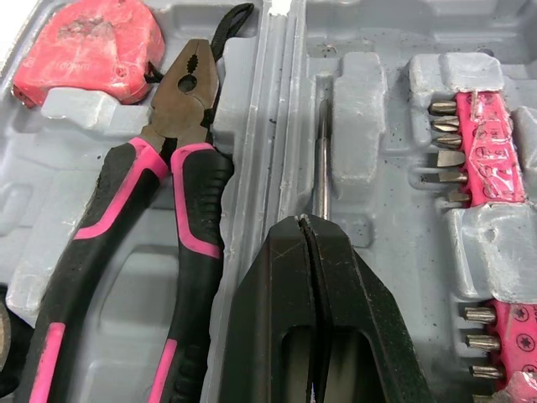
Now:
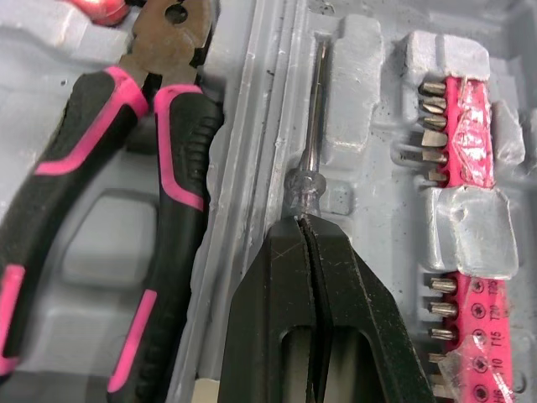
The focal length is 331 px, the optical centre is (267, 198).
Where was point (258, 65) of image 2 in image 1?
[261, 115]
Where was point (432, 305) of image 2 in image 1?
[469, 338]
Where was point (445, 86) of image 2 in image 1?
[455, 103]
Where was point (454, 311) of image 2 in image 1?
[496, 345]
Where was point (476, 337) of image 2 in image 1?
[526, 375]
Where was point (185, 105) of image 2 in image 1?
[197, 162]
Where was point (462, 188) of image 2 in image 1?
[487, 206]
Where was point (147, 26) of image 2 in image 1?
[163, 98]
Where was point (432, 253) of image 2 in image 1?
[462, 280]
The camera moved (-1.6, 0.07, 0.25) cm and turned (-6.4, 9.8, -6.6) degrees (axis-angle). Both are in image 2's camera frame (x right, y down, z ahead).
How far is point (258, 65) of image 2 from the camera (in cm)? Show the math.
In image 1: (261, 115)
Lens distortion: small
With the camera's turn undone = (261, 115) rotated by (6.4, -9.8, 6.6) degrees = (215, 69)
Shift in x = 215 - 258 = -43 px
Pixels from centre = 215 - 267 = -52 px
Depth = (focal length × move right - pixels from centre × move ahead) / shift = (331 × (-1.6) - (-52) × 0.25) / (-43) = (-529.6 - (-13)) / (-43) = -516.6 / (-43) = 12.0 cm
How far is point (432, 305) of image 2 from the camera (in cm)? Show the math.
In image 1: (469, 338)
Lens distortion: small
With the camera's turn undone = (469, 338) rotated by (6.4, -9.8, 6.6) degrees = (379, 304)
Shift in x = 379 - 432 = -53 px
Pixels from centre = 379 - 267 = 112 px
Depth = (focal length × move right - pixels from centre × move ahead) / shift = (331 × (-1.6) - 112 × 0.25) / (-53) = (-529.6 - 28) / (-53) = -557.6 / (-53) = 10.5 cm
